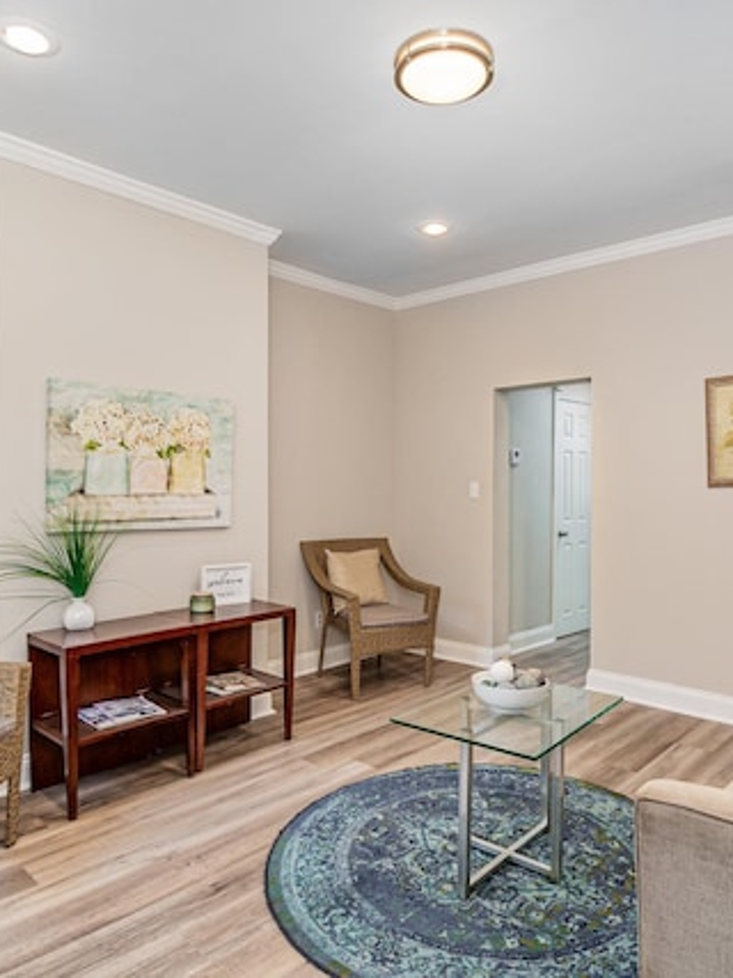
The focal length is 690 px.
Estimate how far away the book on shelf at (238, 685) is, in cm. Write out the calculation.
Edges: (206, 691), (261, 681)
Physical size ≈ 27.3 cm
Apparent size = √((261 - 206)² + (691 - 681)²) = 56 px
Distance = focal length × physical size / apparent size = 690 × 27.3 / 56 = 336.4 cm
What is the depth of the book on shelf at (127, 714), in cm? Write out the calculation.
Edges: (79, 721), (159, 704)
Physical size ≈ 35.4 cm
Apparent size = √((159 - 79)² + (721 - 704)²) = 82 px
Distance = focal length × physical size / apparent size = 690 × 35.4 / 82 = 297.9 cm
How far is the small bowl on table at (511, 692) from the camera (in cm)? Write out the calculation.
Edges: (470, 680), (548, 696)
Physical size ≈ 27.1 cm
Apparent size = √((548 - 470)² + (696 - 680)²) = 80 px
Distance = focal length × physical size / apparent size = 690 × 27.1 / 80 = 233.7 cm
